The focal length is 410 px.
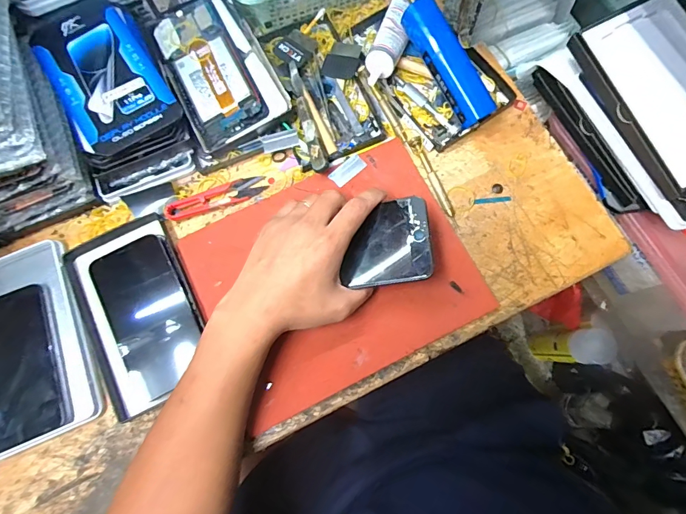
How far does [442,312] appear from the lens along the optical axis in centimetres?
37.8

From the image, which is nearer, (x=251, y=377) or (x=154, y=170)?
(x=251, y=377)

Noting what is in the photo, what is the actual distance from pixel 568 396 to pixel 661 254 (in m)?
0.546

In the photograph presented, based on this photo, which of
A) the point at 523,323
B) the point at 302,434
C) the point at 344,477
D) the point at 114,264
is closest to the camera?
the point at 344,477

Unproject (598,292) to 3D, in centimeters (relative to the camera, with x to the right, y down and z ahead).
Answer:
(35.3, 4.9, 54.6)

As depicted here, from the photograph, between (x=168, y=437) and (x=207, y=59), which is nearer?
(x=168, y=437)

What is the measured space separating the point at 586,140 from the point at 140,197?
1.541 feet

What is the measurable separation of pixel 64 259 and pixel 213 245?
0.457 feet

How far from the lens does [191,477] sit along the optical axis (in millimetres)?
300

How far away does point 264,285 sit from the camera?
1.092 ft

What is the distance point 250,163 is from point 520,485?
463 millimetres

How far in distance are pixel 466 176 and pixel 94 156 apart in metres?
0.362

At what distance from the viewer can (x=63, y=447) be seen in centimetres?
36.1

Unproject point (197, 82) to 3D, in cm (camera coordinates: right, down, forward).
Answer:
(-15.0, -18.1, 42.6)

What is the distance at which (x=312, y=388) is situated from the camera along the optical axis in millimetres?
367

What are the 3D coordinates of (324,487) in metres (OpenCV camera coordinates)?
(-0.021, 0.280, 0.494)

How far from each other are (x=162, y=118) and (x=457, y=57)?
296 mm

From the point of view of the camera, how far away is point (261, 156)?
434mm

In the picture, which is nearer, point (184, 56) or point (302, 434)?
point (184, 56)

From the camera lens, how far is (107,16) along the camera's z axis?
0.411 metres

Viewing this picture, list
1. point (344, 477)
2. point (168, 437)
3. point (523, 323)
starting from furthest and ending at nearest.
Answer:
point (523, 323) > point (344, 477) > point (168, 437)

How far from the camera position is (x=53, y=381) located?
36.5cm

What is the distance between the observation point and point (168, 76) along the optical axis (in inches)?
16.91
